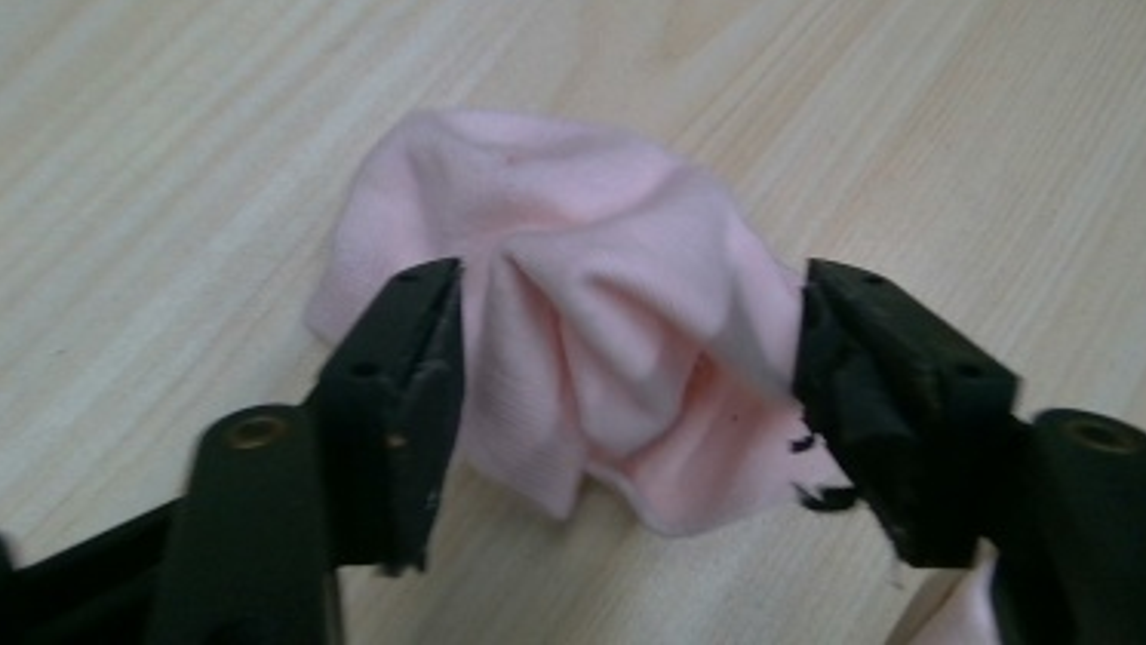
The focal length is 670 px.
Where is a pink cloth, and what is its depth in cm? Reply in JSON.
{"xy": [634, 299], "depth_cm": 8.9}
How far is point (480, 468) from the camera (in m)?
0.103
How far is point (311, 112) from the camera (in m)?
0.142
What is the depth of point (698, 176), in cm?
10.2
